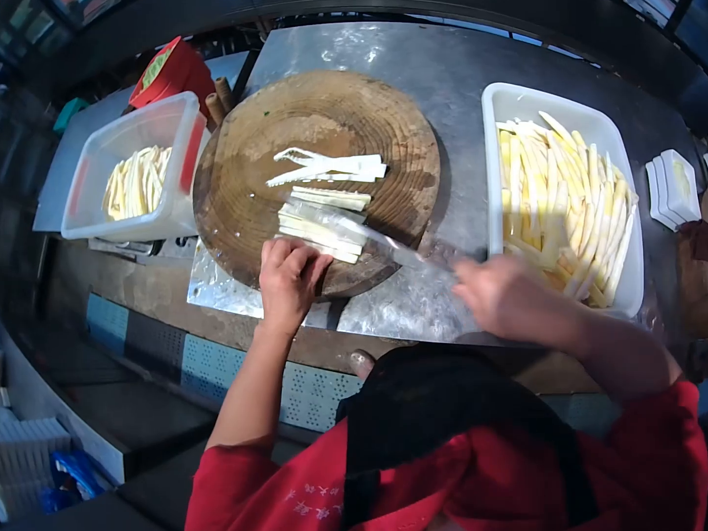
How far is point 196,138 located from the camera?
0.418 m

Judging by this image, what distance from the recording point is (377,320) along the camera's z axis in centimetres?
49.7

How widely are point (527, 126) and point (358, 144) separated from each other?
1.092 feet

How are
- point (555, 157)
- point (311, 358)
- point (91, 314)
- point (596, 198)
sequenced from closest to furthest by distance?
point (596, 198), point (555, 157), point (311, 358), point (91, 314)

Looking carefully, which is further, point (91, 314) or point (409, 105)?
point (91, 314)

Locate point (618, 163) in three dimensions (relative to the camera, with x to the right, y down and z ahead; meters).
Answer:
(0.485, -0.182, 0.364)

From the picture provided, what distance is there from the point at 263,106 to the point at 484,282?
466 millimetres

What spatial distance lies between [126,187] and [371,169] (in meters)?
0.538

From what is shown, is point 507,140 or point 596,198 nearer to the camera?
point 596,198

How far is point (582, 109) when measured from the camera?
392mm

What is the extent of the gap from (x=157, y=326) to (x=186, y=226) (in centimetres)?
115.8

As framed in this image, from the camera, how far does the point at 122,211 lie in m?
0.517

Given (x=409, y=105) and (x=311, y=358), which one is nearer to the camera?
(x=409, y=105)

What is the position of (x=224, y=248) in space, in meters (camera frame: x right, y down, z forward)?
(-0.196, -0.026, 0.429)

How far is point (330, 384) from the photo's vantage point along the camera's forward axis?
119.7 cm

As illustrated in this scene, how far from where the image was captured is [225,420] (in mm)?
308

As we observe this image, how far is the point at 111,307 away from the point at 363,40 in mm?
1903

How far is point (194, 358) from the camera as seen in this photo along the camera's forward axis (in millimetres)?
1252

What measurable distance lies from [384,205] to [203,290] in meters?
0.382

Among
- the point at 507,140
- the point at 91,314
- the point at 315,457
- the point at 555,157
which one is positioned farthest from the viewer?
the point at 91,314

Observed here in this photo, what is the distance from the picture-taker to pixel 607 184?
1.108 ft

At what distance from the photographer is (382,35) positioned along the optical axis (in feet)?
1.971

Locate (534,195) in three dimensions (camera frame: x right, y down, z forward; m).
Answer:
(0.293, -0.110, 0.414)
